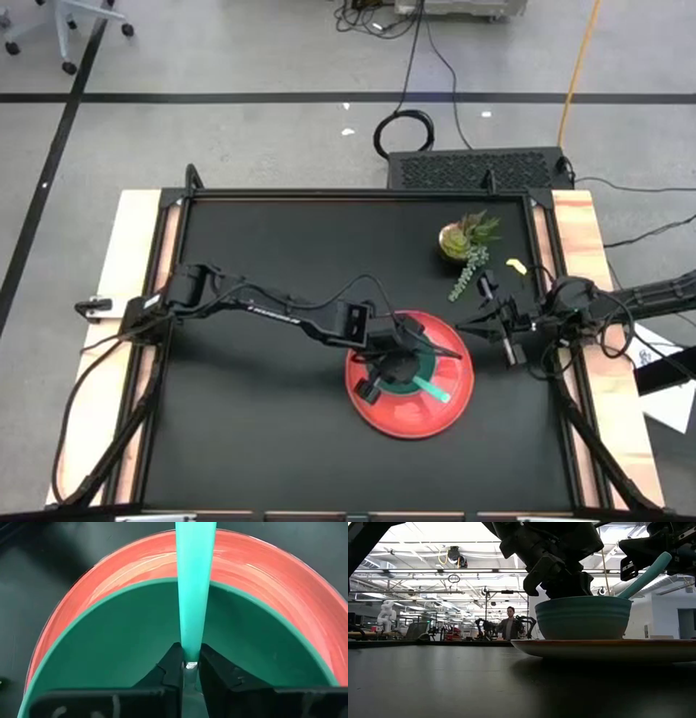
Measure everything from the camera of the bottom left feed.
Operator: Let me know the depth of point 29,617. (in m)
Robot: About 0.209 meters from the camera.
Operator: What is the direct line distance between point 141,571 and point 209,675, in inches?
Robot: My estimate is 5.1 inches.
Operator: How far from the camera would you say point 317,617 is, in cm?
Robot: It's about 13.1 centimeters away.
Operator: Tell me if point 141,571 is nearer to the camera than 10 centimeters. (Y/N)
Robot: N
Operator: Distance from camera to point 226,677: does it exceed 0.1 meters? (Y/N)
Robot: N
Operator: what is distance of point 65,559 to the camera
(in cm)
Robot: Maybe 22.7 centimeters.
